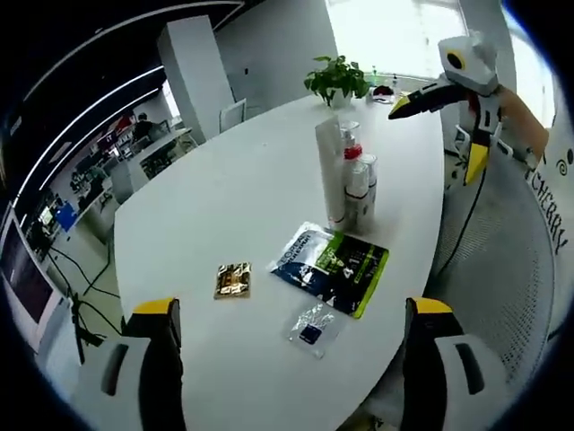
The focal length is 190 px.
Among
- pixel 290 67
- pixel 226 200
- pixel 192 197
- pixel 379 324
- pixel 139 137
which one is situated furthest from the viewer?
pixel 139 137

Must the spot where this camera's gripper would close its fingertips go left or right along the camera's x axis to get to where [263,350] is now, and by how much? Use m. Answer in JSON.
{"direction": "left", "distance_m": 0.034}

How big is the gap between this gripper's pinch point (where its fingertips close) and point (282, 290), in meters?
0.148

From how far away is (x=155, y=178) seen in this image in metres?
0.821

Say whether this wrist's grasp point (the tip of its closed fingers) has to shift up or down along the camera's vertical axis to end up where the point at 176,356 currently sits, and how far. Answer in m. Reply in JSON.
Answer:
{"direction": "down", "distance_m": 0.021}

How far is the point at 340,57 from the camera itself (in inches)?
33.33

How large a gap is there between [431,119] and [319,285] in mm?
960

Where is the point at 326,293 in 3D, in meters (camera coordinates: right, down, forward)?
(0.047, 0.107, 0.240)

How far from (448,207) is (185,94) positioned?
3.046m

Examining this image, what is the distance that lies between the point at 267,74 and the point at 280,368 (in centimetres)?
339.9

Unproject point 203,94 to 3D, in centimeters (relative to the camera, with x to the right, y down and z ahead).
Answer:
(-128.5, -174.7, 214.3)

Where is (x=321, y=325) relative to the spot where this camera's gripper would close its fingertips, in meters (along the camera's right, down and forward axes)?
(0.041, 0.090, 0.086)

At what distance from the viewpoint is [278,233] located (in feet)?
1.129

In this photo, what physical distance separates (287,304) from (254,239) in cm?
14.6

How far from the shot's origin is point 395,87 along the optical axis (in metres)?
1.233

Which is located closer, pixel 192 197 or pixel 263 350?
pixel 263 350

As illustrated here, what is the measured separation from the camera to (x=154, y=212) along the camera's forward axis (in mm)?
533

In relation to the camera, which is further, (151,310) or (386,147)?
(386,147)

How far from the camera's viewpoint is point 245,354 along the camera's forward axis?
19.5 centimetres

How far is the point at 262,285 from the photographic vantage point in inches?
10.68

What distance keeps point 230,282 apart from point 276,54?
3.172 m

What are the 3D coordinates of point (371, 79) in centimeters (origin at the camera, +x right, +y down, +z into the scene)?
(71.8, -120.3, 126.0)

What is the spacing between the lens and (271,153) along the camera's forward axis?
2.028 ft

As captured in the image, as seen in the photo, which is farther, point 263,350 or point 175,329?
point 263,350

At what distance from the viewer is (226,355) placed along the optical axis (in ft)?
0.641

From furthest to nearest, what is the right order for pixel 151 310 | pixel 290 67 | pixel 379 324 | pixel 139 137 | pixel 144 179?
pixel 139 137 → pixel 290 67 → pixel 144 179 → pixel 379 324 → pixel 151 310

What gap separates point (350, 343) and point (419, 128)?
2.592 ft
